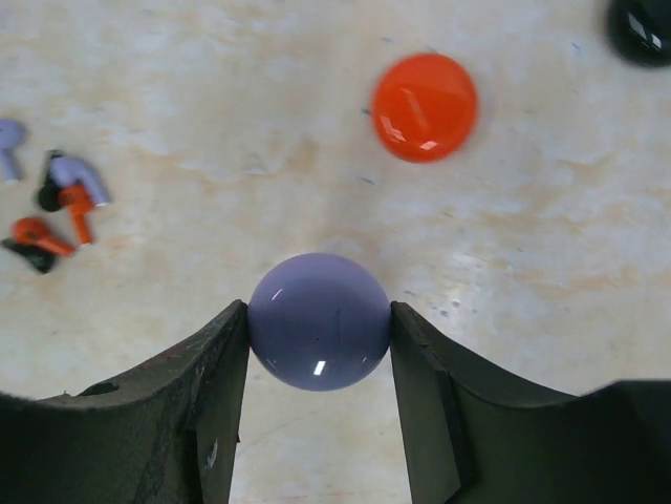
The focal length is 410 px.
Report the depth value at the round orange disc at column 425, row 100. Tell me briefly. 0.181 metres or so.
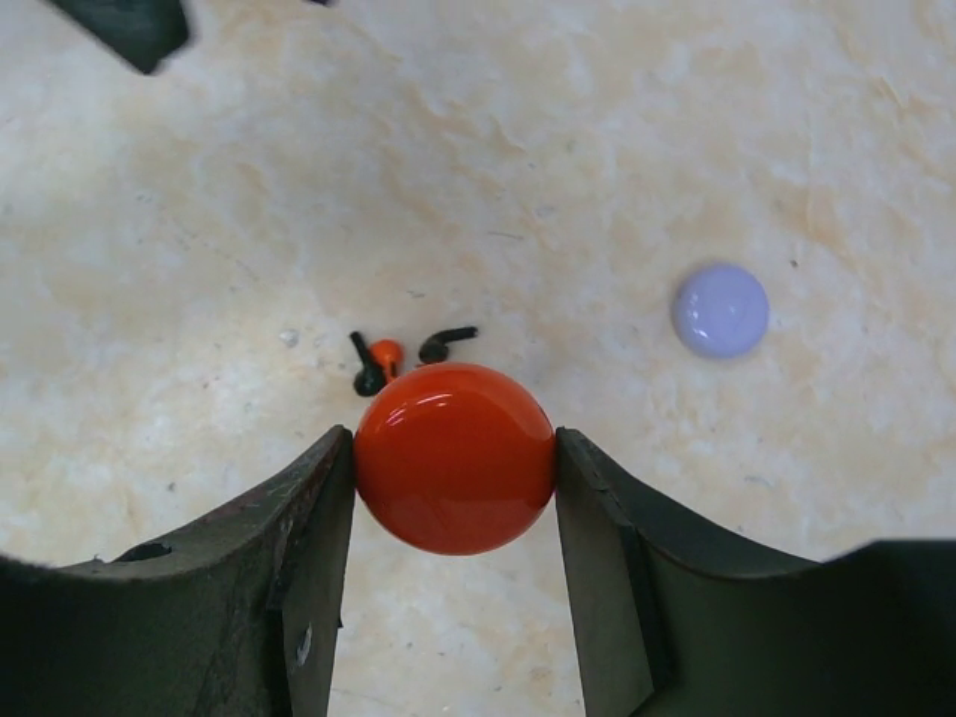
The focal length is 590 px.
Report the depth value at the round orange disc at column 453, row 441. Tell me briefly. 0.129 metres or so.
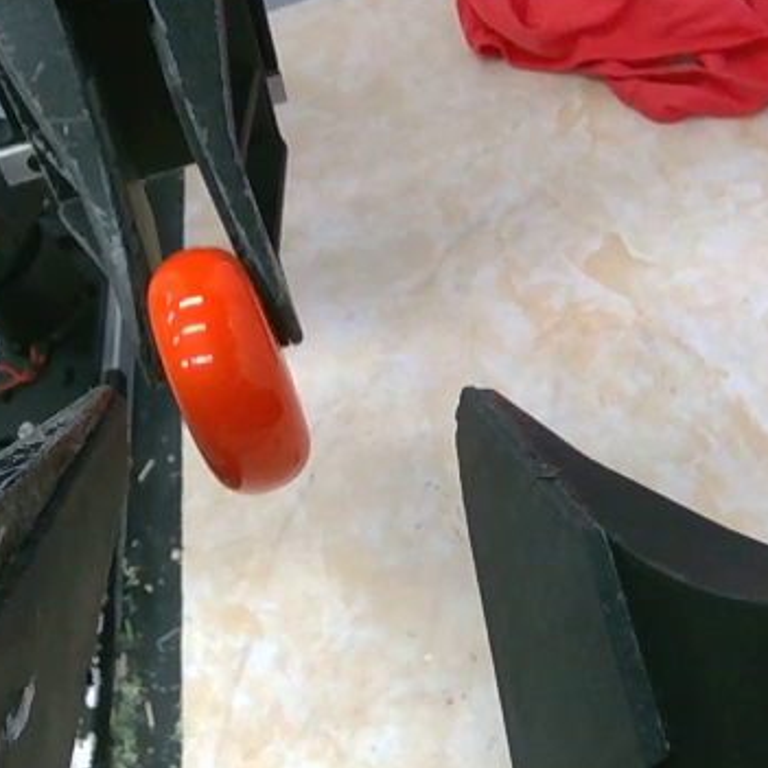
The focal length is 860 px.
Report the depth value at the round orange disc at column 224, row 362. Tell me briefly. 0.149 metres or so.
